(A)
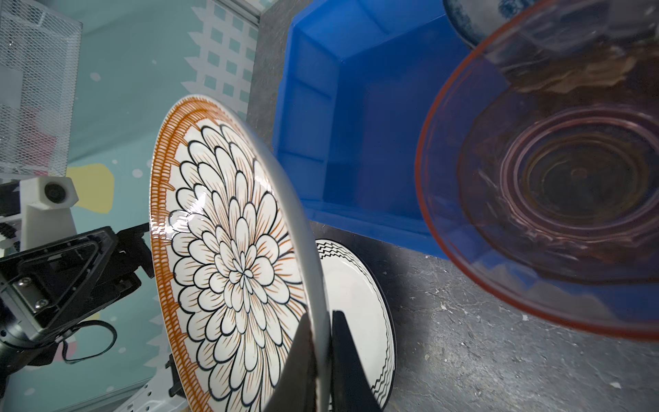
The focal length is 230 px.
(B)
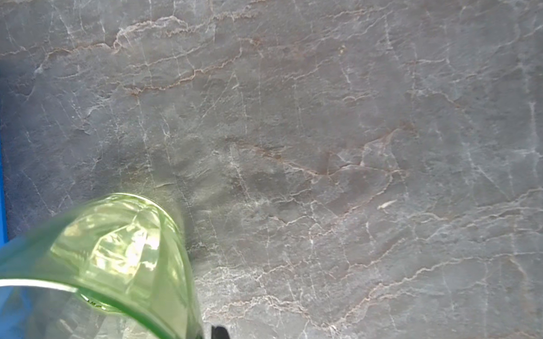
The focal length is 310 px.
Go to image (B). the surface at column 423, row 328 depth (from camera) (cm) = 16.8
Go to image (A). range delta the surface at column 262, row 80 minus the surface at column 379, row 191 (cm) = 30.0
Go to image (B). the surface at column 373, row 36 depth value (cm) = 16.5
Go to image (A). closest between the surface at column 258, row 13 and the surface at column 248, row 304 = surface at column 248, row 304
